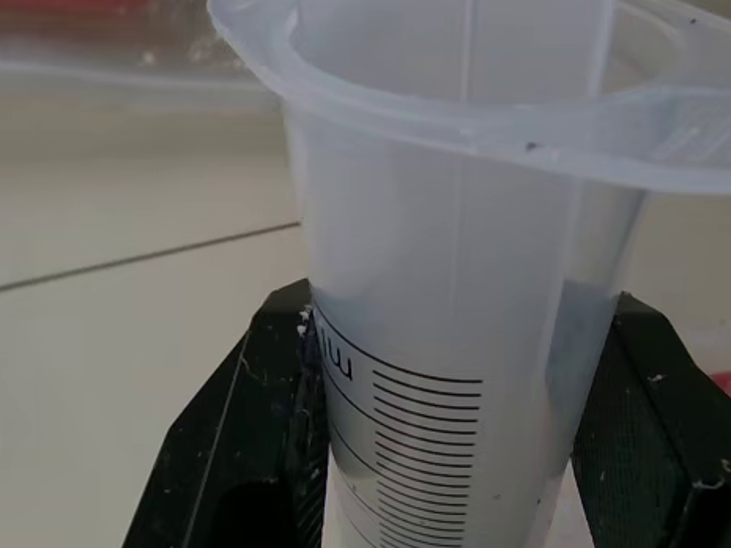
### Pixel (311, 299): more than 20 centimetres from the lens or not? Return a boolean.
false

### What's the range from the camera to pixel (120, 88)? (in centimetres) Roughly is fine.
23 centimetres.

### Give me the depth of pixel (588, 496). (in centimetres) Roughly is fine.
Looks like 8 centimetres.

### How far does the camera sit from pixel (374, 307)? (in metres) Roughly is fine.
Roughly 0.06 metres from the viewpoint.

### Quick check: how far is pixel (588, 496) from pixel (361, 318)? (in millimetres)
It comes to 39 millimetres.

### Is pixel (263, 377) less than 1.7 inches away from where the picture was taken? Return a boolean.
false

